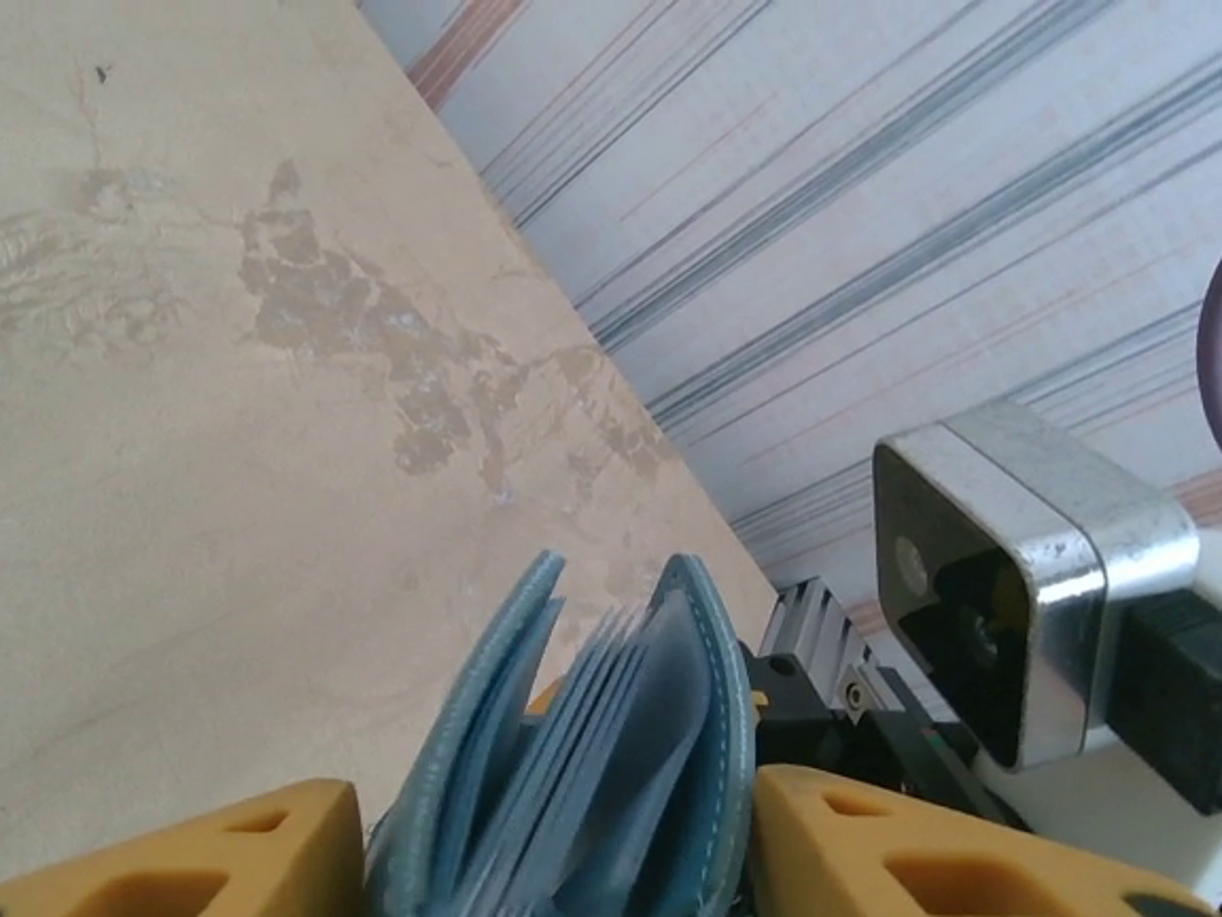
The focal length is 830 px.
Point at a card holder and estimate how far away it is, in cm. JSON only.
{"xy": [556, 860], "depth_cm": 8.1}
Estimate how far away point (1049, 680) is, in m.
0.109
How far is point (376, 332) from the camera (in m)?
0.412
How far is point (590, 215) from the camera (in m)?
0.594
